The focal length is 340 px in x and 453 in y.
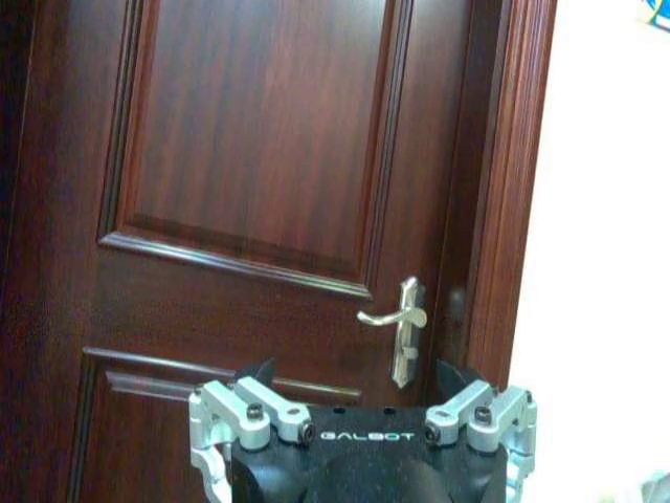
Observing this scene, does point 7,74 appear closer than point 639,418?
Yes

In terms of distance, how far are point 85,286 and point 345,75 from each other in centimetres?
46.7

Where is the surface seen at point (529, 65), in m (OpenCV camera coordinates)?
(0.274, -0.209, 0.496)

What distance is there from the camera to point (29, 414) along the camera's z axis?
1.594 feet

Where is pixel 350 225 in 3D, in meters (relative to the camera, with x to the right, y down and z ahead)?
(0.014, -0.038, 0.569)

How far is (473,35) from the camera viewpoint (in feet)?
1.879

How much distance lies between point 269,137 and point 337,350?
0.922 ft

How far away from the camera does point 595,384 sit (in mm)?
541

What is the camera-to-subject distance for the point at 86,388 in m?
0.498

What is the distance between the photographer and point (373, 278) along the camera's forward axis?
57.5 centimetres

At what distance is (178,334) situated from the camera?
519 millimetres

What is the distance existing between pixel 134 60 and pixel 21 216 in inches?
8.98

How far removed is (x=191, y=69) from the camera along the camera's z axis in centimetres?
51.9

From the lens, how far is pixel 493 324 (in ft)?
1.609

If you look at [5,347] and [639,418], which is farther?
[639,418]

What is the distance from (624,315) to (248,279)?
1.984 feet

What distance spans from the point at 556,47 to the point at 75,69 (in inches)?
28.18

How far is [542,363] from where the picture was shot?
20.65 inches

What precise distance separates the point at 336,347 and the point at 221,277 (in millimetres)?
202

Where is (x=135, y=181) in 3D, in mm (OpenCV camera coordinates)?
(-311, -84, 510)
